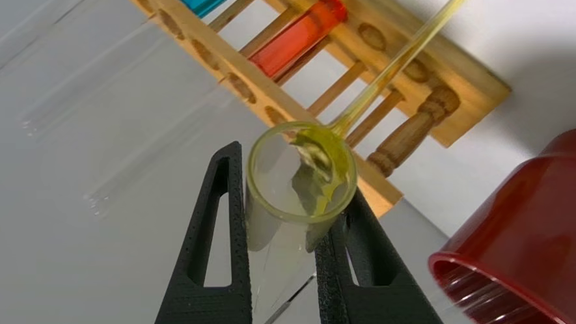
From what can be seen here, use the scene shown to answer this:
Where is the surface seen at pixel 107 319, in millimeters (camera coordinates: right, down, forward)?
(-176, 153, 386)

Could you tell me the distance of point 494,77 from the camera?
0.221 metres

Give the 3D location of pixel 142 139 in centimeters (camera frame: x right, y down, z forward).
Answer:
(-15.4, -2.4, 43.3)

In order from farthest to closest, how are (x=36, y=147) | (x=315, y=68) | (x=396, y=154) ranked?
(x=36, y=147) > (x=315, y=68) > (x=396, y=154)

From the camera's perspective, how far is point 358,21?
0.798 feet

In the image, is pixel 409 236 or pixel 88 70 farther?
pixel 88 70

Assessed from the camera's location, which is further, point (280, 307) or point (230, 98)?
point (230, 98)

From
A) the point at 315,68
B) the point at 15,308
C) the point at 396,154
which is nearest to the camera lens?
the point at 396,154

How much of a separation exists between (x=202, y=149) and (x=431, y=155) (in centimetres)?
22.3

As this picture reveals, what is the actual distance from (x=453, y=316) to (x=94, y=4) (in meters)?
0.506

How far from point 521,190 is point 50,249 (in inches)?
16.01

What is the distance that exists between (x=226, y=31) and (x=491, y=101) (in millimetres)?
301

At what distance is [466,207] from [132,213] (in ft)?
1.003

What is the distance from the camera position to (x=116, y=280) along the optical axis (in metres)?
0.395

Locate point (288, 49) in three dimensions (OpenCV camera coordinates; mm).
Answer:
(-1, -62, 233)

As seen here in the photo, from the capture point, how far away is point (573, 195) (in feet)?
0.582

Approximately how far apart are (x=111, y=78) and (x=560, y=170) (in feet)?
1.364

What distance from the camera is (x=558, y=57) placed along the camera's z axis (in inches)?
7.41

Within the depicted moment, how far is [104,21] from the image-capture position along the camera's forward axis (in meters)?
0.467

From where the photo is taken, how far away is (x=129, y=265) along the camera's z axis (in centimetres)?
40.0

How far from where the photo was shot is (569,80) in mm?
192

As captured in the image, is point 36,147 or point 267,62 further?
point 36,147

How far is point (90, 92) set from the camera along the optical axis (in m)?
0.443
